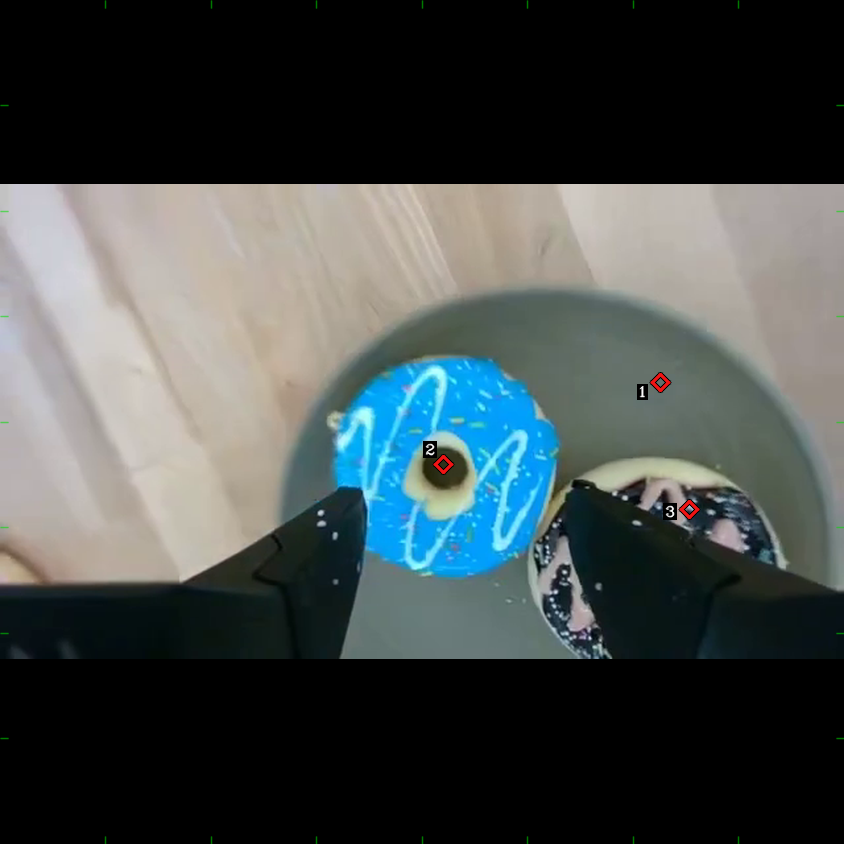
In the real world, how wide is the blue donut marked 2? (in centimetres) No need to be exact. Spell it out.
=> eight centimetres
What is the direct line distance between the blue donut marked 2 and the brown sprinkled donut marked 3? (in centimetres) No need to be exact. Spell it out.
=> nine centimetres
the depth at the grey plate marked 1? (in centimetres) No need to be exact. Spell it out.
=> sixteen centimetres
